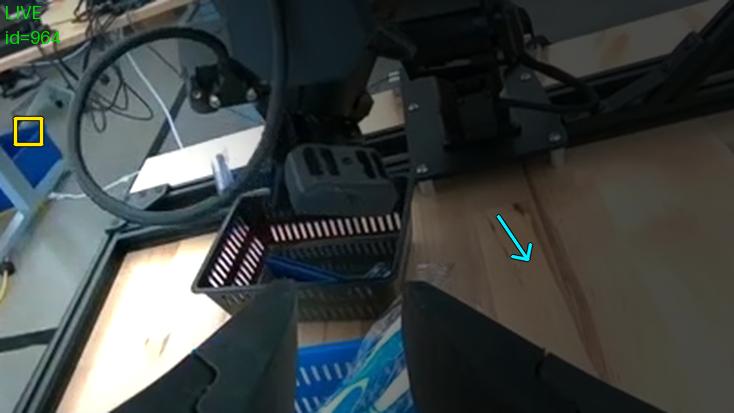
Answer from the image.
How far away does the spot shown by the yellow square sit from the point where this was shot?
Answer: 294.2 cm.
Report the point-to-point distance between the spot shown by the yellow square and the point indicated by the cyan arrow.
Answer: 319.2 cm.
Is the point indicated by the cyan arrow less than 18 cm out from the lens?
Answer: No.
